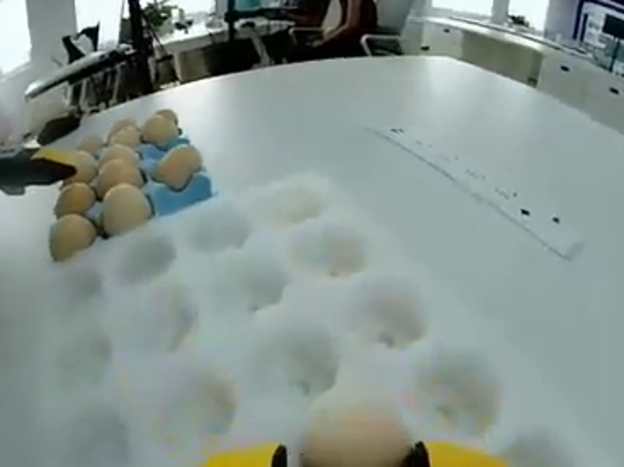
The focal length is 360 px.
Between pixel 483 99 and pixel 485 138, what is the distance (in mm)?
239

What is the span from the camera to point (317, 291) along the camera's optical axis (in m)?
0.183

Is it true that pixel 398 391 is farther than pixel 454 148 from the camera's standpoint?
No

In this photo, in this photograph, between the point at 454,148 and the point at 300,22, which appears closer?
the point at 454,148

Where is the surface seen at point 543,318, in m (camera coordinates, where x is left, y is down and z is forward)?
(-0.150, 0.052, 0.193)

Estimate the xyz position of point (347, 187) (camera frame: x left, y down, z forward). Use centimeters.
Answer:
(-3.2, -4.1, 32.0)

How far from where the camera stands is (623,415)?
0.422 feet

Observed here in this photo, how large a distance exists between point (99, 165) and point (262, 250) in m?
0.208

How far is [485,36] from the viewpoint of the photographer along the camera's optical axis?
2.511 metres

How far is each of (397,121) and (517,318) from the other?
1.124ft

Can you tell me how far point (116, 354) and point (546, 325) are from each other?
25.3cm

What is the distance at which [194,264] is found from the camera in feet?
0.665

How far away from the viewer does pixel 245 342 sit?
0.159 meters

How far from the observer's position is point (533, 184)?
339 mm

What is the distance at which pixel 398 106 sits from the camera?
52.7 centimetres

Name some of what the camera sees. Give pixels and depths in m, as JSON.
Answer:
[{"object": "white tray", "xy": [225, 350], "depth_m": 0.156}]

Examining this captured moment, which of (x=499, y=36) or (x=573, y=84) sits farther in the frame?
(x=499, y=36)

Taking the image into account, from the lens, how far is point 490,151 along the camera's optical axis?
1.310ft
